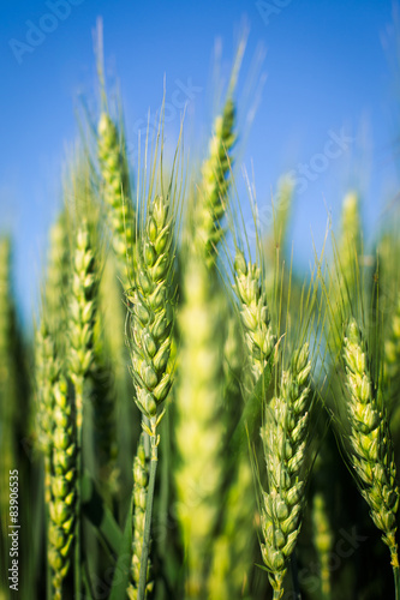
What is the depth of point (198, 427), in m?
0.274
